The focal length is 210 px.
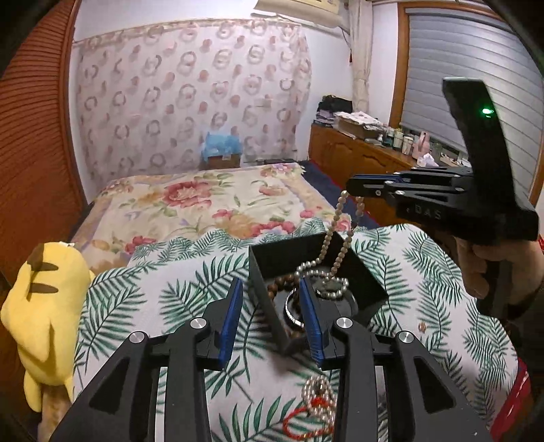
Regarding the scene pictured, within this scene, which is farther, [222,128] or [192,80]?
[222,128]

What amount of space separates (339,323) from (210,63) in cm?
209.9

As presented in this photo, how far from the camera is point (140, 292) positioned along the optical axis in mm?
242

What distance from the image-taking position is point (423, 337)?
0.21m

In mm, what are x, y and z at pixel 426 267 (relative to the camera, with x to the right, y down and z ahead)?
(298, 69, 321)

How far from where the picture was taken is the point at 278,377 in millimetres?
180

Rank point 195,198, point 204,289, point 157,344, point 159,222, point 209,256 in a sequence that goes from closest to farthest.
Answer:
point 157,344 → point 204,289 → point 209,256 → point 159,222 → point 195,198

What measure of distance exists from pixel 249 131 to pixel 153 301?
6.527ft

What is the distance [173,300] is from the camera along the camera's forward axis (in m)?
0.24

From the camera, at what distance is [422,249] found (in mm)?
364

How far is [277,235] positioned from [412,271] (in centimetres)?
53.7

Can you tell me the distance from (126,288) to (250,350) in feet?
0.65

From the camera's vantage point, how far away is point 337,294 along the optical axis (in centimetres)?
25.5

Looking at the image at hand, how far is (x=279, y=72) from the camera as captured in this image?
1.61 m

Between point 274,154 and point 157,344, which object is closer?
point 157,344

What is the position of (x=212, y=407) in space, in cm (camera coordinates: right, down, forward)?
(-5.8, 17.3, 14.5)

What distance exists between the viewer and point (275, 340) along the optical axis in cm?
20.9

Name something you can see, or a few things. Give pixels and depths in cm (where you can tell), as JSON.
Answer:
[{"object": "palm-leaf cloth", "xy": [142, 295], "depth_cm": 23.9}, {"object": "black box", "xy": [272, 271], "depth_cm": 28.5}, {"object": "red cord", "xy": [288, 430]}, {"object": "pearl necklace", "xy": [327, 239]}, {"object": "yellow plush toy", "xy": [44, 305]}, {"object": "dark bangle", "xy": [292, 311]}]
